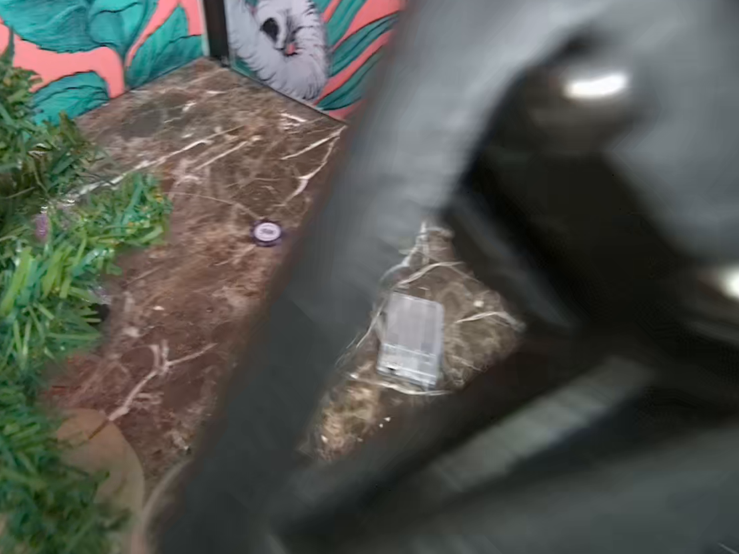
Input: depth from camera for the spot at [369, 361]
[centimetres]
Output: approx. 42.1 centimetres
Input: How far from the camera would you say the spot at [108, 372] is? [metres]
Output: approx. 0.384 metres
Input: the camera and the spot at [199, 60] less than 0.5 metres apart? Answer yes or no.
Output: no
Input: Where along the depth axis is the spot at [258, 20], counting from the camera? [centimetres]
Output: approx. 70.9 centimetres
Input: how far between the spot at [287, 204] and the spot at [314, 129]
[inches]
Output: approx. 6.1 inches
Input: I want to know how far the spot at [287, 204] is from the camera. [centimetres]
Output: approx. 53.3 centimetres
